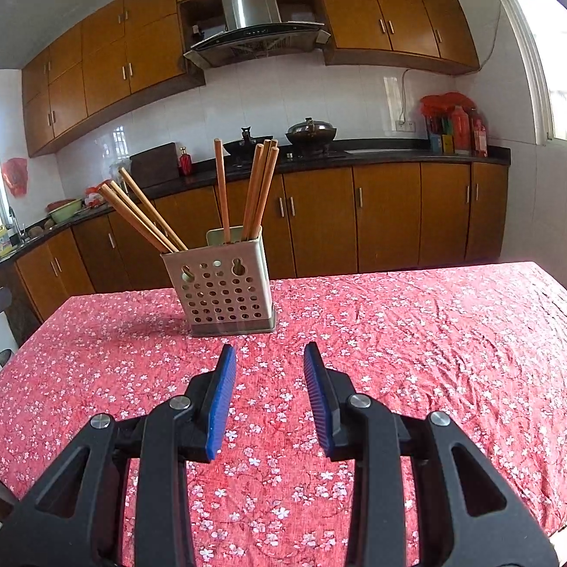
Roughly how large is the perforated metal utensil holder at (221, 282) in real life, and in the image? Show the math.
True span ≈ 15.5 cm
Opposite edges: (209, 231), (227, 335)
Apparent span = √((227 − 209)² + (335 − 231)²) = 106 px
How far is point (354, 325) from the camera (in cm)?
37.1
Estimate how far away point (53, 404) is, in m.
0.281
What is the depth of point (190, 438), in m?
0.067
